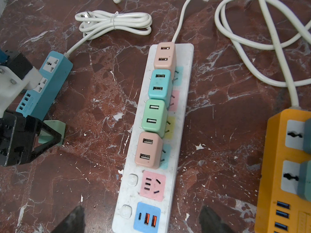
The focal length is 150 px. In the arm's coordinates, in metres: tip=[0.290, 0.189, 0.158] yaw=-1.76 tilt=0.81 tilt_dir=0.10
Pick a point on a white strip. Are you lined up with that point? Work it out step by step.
White strip: pixel (184, 89)
Where the gripper would land if lowered vertically: (163, 193)
Offset right in the image ≈ 0.043 m
Offset up in the image ≈ 0.146 m
Image right, in the arm's axes = (cos(yaw), sin(yaw)) = (cos(-1.76), sin(-1.76)) = (-0.188, -0.982)
Image up, in the arm's axes = (-sin(yaw), cos(yaw)) = (0.982, -0.188)
Move = offset right × image right + offset up × image up = 0.043 × (-0.188, -0.982) + 0.146 × (0.982, -0.188) = (0.135, -0.070) m
Goal = tip + move = (0.290, 0.189) + (0.135, -0.070) = (0.425, 0.119) m
Distance to move = √(0.135² + (-0.070)²) = 0.152 m
Lined up (within 0.02 m)? 0.152 ≥ 0.02, so no
